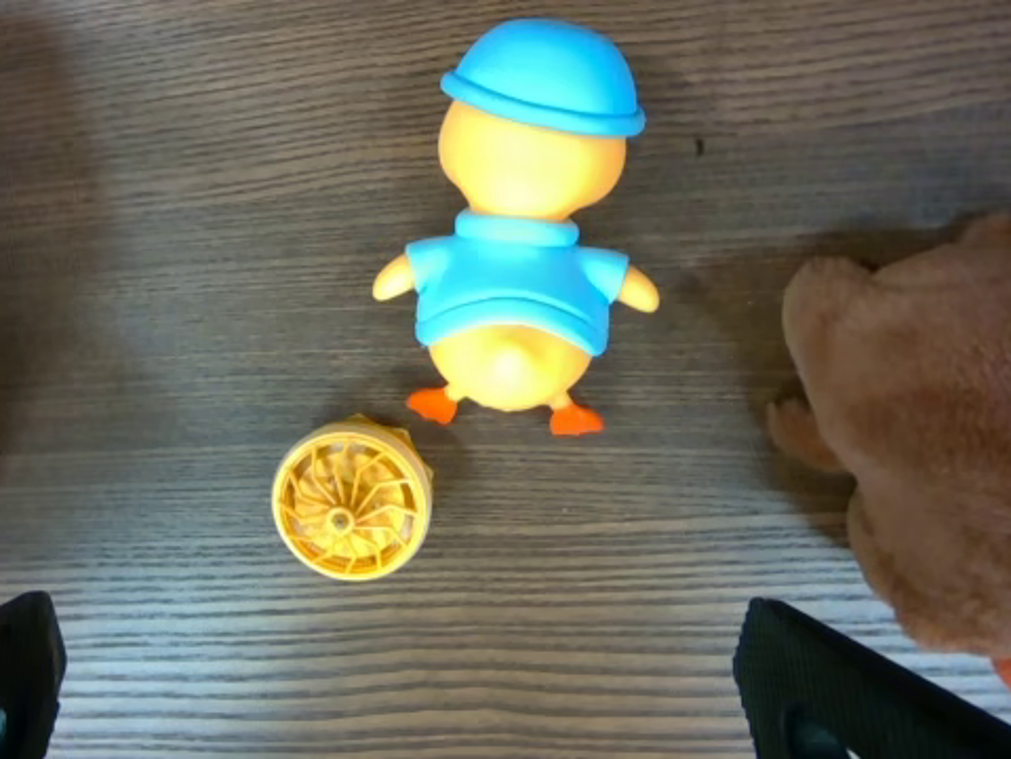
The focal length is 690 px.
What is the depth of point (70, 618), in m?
0.266
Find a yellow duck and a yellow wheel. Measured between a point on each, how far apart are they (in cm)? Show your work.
Yellow duck: at (521, 287), depth ≈ 17.7 cm
Yellow wheel: at (352, 492), depth ≈ 21.7 cm
Offset in the image plane ≈ 7.6 cm
Depth offset = 21.7 − 17.7 = 4.0 cm
Distance = √(offset in the image plane² + depth offset²) = √(7.6² + 4.0²) = 8.6 cm
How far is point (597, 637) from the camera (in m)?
0.240
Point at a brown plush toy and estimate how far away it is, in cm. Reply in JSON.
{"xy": [938, 340], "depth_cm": 15.0}
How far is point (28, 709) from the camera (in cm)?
8.6
